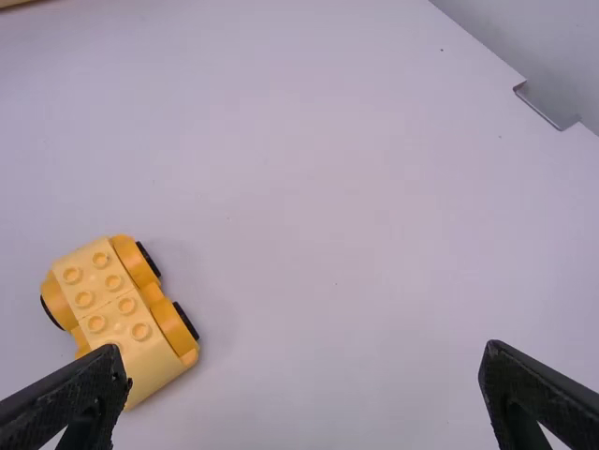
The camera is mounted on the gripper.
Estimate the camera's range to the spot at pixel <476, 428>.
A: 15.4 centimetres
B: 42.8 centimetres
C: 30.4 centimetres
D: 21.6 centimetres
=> D: 21.6 centimetres
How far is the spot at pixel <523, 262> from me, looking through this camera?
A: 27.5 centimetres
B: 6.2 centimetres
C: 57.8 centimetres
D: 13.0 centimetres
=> A: 27.5 centimetres
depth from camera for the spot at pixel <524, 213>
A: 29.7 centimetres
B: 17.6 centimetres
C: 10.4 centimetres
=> A: 29.7 centimetres
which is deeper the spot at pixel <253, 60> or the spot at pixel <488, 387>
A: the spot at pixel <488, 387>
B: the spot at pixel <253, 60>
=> B: the spot at pixel <253, 60>
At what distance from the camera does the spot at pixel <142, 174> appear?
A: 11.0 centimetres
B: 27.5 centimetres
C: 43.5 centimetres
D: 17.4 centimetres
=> B: 27.5 centimetres
